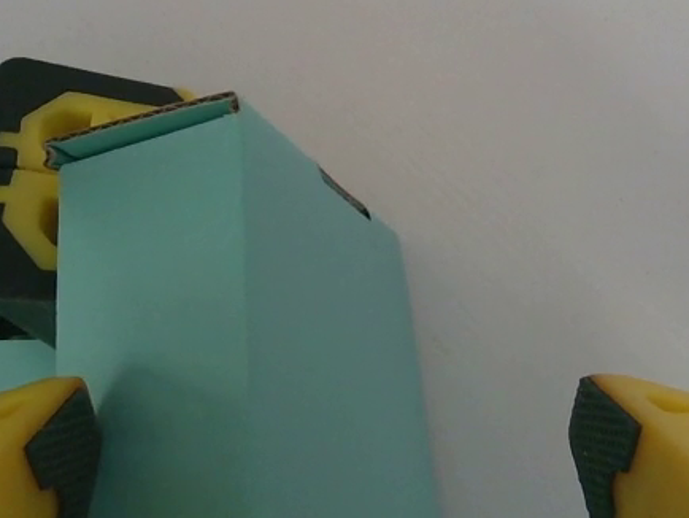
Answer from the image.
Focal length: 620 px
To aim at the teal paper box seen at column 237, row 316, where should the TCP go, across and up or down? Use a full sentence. The lateral and vertical move bringing the gripper in line with the teal paper box is 1.5 cm left and 1.3 cm up.
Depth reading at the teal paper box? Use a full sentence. The camera is separated from the teal paper box by 9.3 cm.
